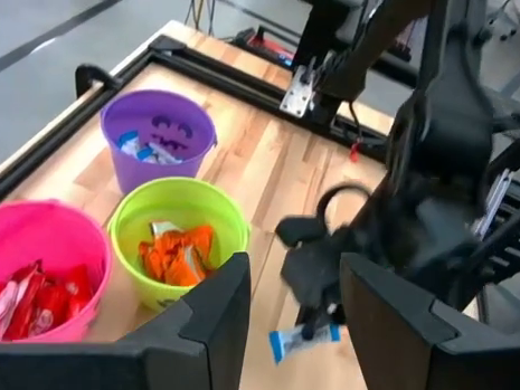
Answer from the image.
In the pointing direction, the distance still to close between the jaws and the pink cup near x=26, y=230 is 10.1in.
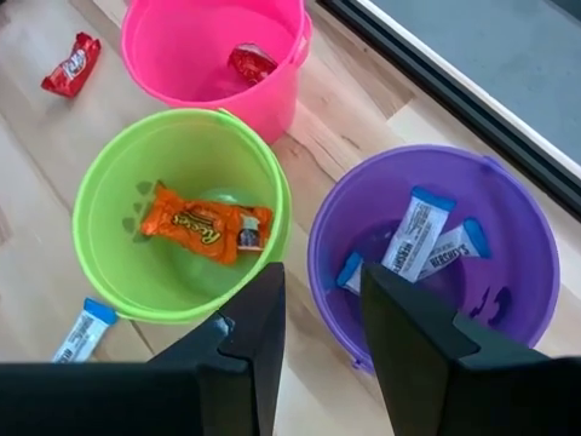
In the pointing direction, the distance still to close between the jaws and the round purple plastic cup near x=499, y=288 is 5.9in.
